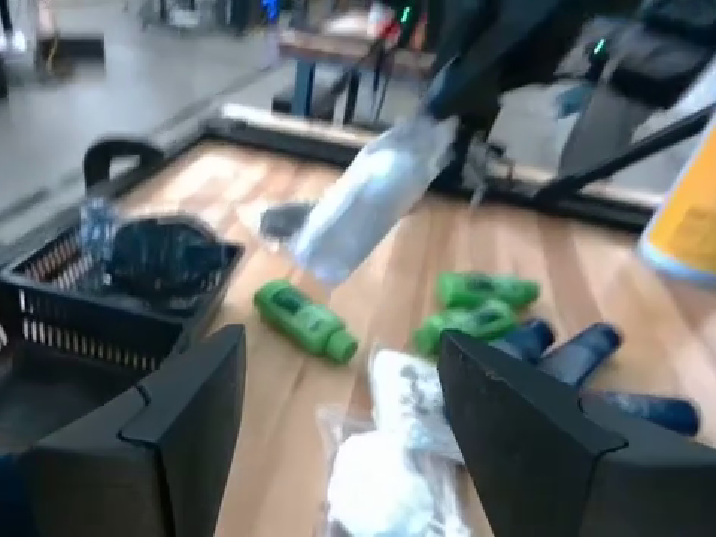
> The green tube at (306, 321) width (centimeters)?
Something like 3.6 cm.
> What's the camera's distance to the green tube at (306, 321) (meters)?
About 0.405 m from the camera.
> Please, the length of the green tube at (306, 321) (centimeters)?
About 10.1 cm.
